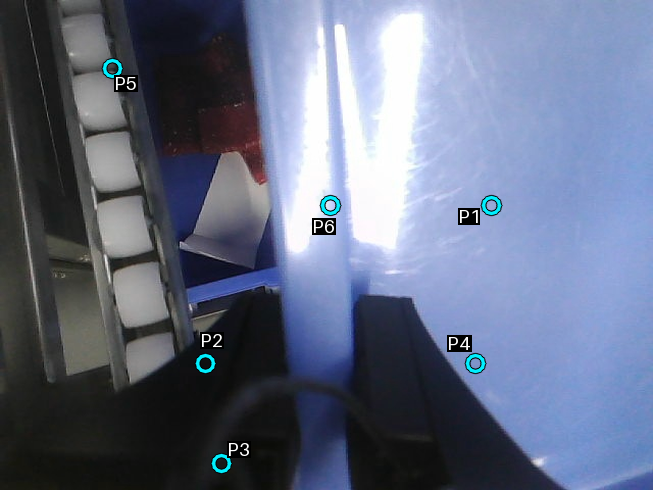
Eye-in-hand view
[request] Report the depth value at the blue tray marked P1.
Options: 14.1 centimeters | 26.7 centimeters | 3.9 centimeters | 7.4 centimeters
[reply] 14.1 centimeters
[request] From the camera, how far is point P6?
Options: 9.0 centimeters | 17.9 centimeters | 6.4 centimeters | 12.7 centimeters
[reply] 9.0 centimeters
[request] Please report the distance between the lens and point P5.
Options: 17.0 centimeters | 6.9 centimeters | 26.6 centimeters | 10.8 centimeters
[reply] 26.6 centimeters
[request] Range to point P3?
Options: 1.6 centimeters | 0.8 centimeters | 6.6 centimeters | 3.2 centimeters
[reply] 6.6 centimeters
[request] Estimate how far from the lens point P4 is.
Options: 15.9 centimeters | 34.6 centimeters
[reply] 15.9 centimeters
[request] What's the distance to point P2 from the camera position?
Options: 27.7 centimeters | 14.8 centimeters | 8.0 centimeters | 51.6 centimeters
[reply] 8.0 centimeters
